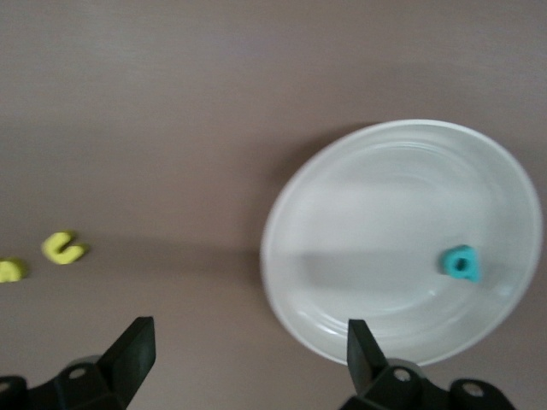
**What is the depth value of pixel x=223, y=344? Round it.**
29 cm

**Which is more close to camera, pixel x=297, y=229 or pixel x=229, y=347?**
pixel x=297, y=229

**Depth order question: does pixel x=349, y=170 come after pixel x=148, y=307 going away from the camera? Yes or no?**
no

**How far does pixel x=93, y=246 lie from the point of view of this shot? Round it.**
26 cm

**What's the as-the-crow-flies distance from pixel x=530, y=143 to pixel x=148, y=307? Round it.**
33 cm

